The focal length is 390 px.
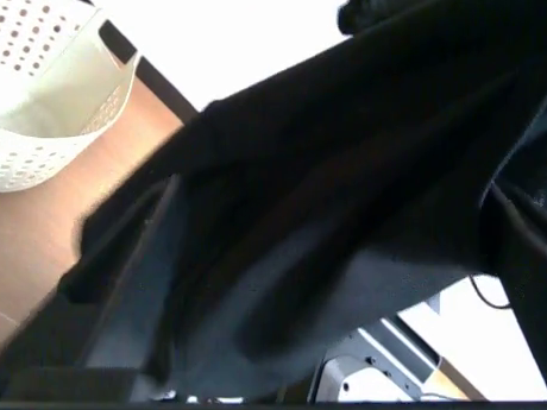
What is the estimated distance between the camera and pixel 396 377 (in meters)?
0.395

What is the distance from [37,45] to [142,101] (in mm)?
451

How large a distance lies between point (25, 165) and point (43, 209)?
0.758 ft

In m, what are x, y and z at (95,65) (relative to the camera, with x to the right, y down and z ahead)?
(-0.451, -0.358, 1.015)

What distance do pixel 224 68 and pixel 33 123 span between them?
1.885 feet

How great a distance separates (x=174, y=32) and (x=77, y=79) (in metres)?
0.367

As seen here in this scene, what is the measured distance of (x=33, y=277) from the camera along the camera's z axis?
0.951m

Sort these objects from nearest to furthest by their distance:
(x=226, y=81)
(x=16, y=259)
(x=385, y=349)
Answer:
(x=385, y=349) < (x=16, y=259) < (x=226, y=81)

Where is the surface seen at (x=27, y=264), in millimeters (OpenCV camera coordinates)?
(-579, 141, 955)

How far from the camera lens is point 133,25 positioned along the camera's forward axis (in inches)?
51.12

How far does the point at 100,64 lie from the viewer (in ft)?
3.314

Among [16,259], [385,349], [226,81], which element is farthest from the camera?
[226,81]

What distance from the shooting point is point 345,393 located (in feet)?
1.118

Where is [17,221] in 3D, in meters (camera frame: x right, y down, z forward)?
(-0.620, 0.040, 0.981)

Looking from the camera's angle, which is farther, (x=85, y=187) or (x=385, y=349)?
(x=85, y=187)

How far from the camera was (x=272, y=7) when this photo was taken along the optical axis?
1.101 m

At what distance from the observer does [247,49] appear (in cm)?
121.2

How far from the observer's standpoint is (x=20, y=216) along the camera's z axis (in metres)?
0.993

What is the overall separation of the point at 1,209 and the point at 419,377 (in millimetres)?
1001

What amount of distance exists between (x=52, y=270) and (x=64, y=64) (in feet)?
1.738

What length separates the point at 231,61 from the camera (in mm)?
1260

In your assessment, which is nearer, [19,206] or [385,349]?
[385,349]
